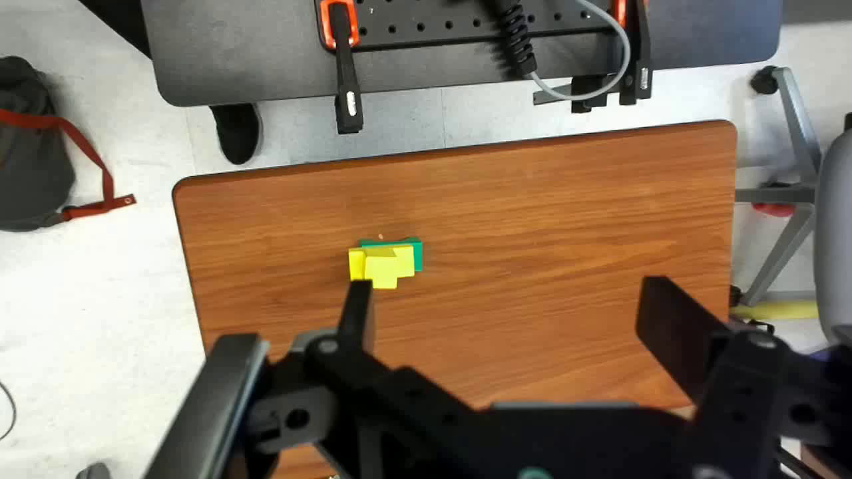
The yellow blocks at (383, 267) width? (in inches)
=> 1.6 inches.
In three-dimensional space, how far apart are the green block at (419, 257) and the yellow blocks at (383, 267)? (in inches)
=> 1.9 inches.
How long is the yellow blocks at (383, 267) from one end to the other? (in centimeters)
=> 6.4 centimeters.
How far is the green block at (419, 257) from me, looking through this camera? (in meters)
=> 0.491 meters.
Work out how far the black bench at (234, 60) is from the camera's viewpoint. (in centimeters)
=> 45.3 centimeters.
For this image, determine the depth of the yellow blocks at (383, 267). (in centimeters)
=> 45.5 centimeters.
